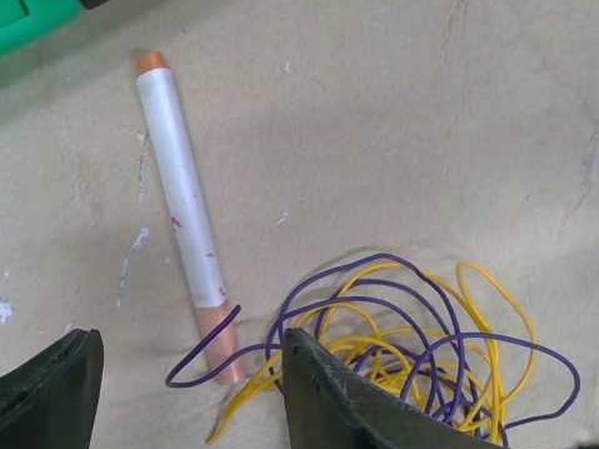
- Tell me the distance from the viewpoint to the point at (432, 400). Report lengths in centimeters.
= 22.6
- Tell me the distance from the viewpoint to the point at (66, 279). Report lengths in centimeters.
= 18.2
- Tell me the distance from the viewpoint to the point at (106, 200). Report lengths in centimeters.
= 18.7
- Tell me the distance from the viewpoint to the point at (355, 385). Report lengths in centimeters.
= 10.2
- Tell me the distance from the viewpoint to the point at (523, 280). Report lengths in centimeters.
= 25.8
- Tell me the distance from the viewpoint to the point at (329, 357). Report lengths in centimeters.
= 12.2
